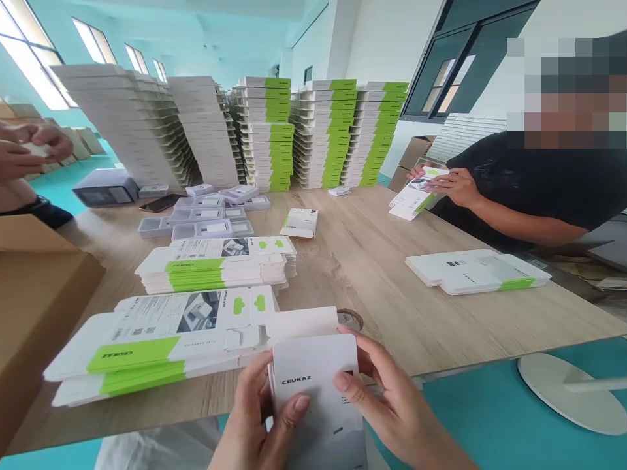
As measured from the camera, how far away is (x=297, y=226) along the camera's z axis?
561 millimetres

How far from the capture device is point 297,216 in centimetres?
61.7

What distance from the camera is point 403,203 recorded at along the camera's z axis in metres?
0.721

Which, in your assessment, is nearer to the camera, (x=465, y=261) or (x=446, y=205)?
(x=465, y=261)

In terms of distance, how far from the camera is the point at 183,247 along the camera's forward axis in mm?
356

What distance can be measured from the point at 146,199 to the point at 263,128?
1.768ft

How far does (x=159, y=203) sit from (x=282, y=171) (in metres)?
0.577

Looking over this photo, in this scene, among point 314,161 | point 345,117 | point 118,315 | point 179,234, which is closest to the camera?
point 118,315

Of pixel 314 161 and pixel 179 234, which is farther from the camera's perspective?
pixel 314 161

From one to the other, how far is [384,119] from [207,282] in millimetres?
905

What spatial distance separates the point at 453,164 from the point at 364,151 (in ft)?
1.285

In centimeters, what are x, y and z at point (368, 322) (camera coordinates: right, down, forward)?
(9.4, 20.4, 37.4)

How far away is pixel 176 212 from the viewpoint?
0.545m

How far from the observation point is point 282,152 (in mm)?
723

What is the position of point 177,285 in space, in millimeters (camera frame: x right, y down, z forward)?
(-225, 111, 313)

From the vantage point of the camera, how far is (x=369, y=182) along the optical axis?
973mm

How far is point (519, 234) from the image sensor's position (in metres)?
0.644

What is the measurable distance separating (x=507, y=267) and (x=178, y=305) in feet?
2.194

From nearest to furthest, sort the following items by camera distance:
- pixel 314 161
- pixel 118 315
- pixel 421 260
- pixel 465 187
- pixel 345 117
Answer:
pixel 118 315, pixel 421 260, pixel 465 187, pixel 345 117, pixel 314 161

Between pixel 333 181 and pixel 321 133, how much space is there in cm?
25.9

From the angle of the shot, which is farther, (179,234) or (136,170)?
(136,170)

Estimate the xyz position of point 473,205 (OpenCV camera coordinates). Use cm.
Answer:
(45.6, -11.3, 63.8)

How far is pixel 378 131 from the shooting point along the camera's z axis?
0.789 m
